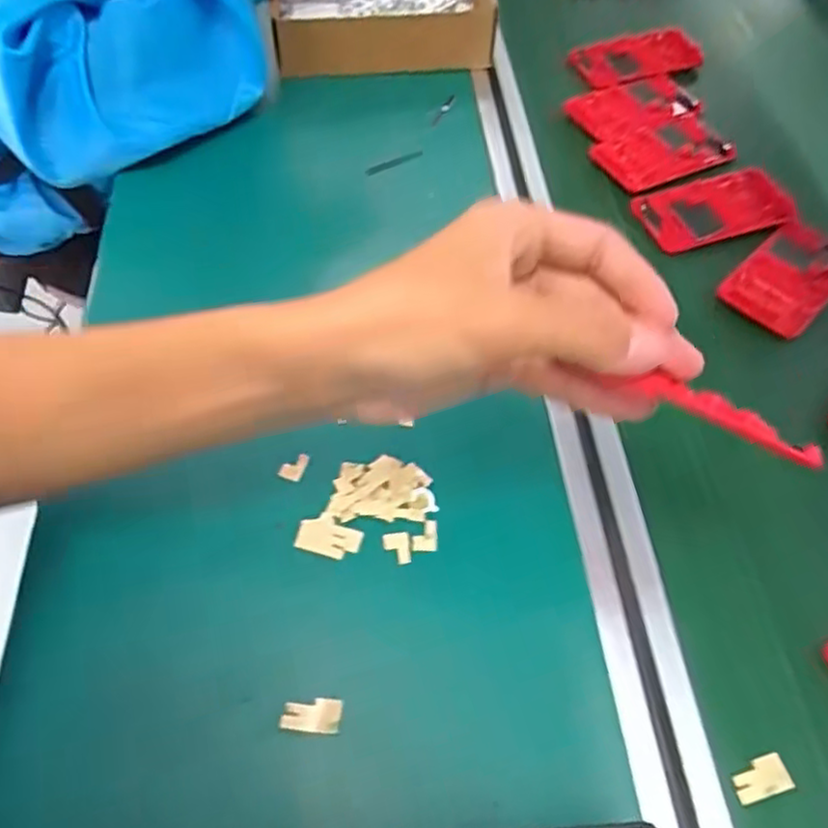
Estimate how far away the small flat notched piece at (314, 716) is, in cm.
33.0
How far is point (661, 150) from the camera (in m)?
0.58
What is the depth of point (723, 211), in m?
0.55
